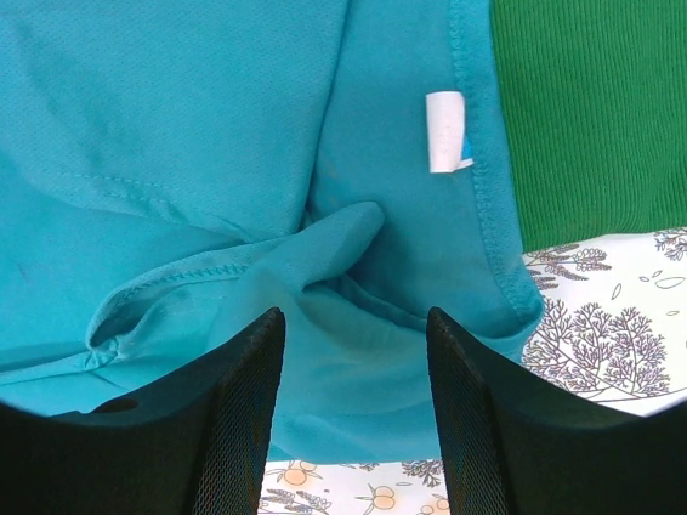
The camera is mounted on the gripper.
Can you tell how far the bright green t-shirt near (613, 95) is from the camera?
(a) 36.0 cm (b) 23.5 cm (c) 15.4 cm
c
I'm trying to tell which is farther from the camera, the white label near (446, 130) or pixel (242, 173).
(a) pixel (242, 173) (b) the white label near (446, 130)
a
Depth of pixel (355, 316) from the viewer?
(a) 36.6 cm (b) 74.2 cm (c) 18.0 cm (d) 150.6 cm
c
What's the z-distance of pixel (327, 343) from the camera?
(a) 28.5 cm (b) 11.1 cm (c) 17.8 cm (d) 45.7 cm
c
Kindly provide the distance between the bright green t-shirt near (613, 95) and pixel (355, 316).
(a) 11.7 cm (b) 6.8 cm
a
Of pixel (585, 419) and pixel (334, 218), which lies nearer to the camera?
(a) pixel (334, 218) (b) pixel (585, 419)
b
